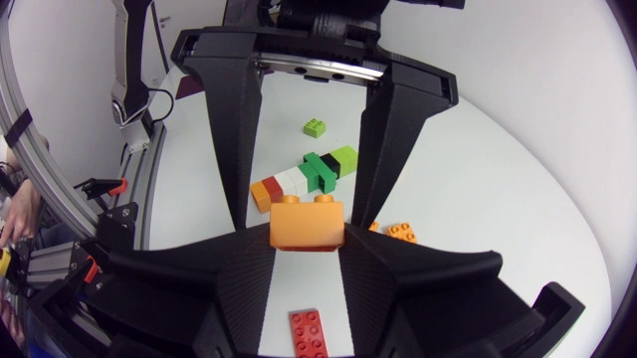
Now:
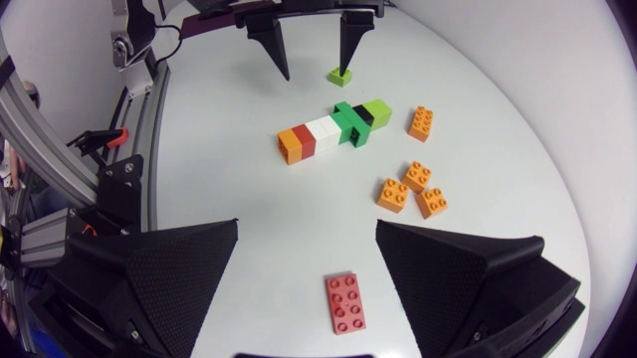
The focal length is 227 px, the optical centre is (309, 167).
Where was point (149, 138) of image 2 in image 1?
[145, 189]
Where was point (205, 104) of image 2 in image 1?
[194, 161]
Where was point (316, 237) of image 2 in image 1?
[282, 276]
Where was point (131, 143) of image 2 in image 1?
[129, 192]
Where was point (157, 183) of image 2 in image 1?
[151, 228]
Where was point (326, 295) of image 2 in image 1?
[290, 330]
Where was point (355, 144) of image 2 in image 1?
[324, 191]
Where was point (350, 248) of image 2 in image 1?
[315, 286]
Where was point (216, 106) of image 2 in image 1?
[203, 163]
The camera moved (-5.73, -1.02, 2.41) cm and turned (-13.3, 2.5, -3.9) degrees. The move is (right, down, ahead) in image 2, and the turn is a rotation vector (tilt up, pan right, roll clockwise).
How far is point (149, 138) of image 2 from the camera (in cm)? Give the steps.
Match in image 1: (145, 189)
Lens distortion: too large to triangulate
Estimated depth ≈ 27.0 cm
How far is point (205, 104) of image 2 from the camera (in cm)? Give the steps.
Match in image 1: (194, 161)
Lens distortion: too large to triangulate
Estimated depth ≈ 34.9 cm
